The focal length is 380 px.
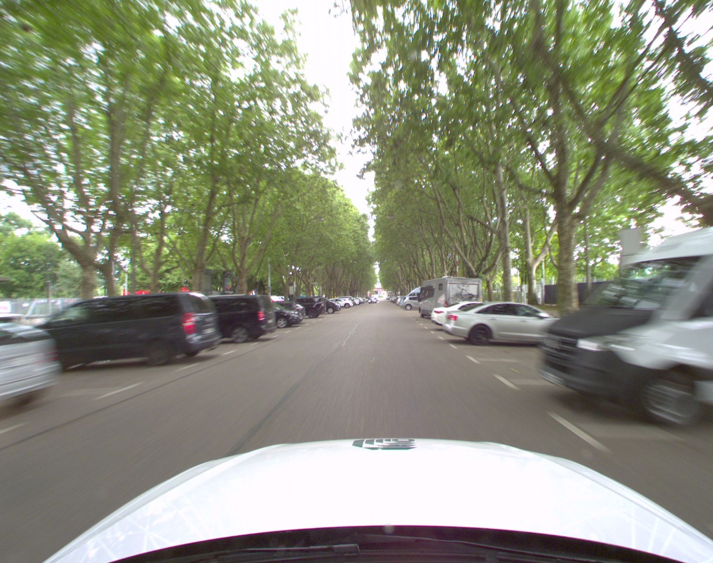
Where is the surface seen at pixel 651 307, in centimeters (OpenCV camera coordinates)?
(366, 32, 450)

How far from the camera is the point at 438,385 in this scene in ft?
21.1

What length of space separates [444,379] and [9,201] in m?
25.0

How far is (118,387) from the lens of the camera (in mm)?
7607

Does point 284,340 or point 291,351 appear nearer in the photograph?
point 291,351

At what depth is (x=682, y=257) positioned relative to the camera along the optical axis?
478 centimetres

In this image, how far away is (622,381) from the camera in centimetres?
435

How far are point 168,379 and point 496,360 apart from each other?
7.28 meters

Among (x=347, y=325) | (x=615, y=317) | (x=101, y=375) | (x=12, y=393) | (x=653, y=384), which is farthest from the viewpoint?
(x=347, y=325)

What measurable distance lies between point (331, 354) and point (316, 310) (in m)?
22.4

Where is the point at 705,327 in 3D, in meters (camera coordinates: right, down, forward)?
(4.19, 0.54, 4.30)

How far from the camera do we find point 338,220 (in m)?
42.8

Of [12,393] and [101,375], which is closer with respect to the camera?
[12,393]

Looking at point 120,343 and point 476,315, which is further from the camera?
point 476,315

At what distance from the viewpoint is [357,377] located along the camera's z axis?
718 cm

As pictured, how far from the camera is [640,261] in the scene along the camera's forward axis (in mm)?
5588

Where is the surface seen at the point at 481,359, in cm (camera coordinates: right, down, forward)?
(308, 189, 913)

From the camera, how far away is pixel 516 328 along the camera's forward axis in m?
11.9

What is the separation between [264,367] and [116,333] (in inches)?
169

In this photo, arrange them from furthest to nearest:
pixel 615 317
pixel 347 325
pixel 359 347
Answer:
pixel 347 325, pixel 359 347, pixel 615 317

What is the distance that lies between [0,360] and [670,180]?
12452 mm

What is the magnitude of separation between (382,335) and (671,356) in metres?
11.6

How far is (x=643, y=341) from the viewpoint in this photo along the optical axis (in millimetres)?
4363
